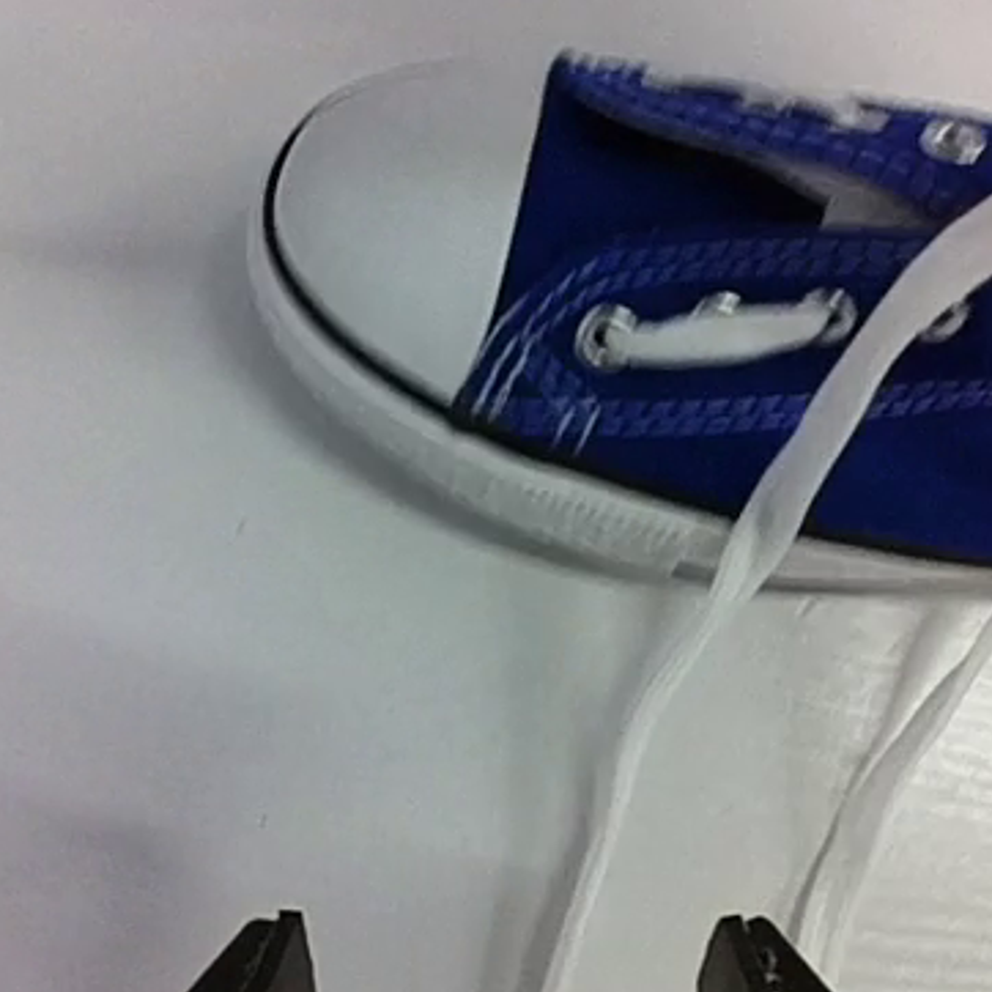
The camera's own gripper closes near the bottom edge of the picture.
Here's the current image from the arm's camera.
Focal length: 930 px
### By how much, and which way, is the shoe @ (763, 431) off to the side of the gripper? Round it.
4 cm right

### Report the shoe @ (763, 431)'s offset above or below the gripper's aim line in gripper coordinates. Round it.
3 cm up

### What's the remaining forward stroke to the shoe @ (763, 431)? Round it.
around 7 cm

